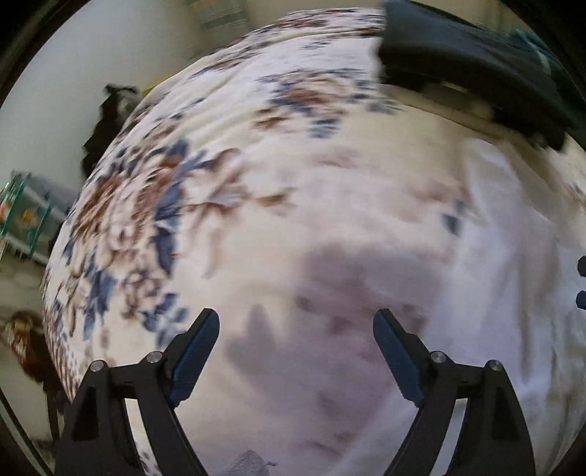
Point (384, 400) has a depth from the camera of 0.118 m.
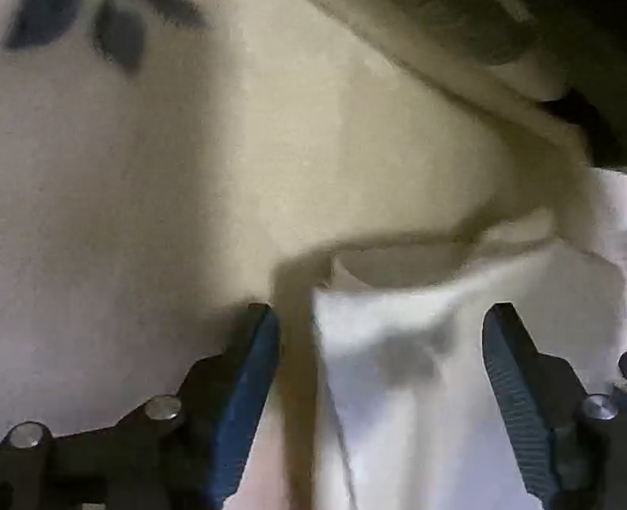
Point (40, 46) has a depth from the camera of 0.086 m.
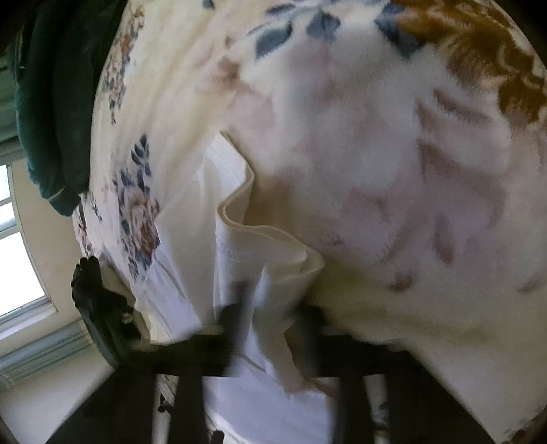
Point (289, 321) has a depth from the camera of 0.108 m.
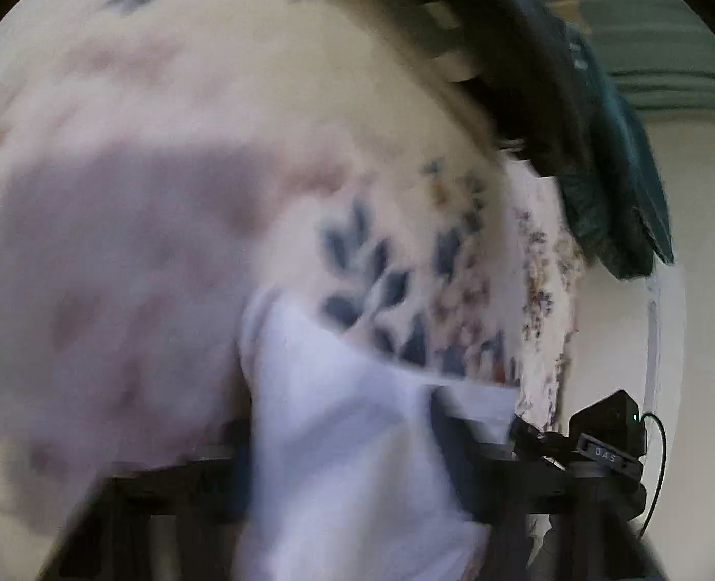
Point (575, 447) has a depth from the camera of 0.192 m.
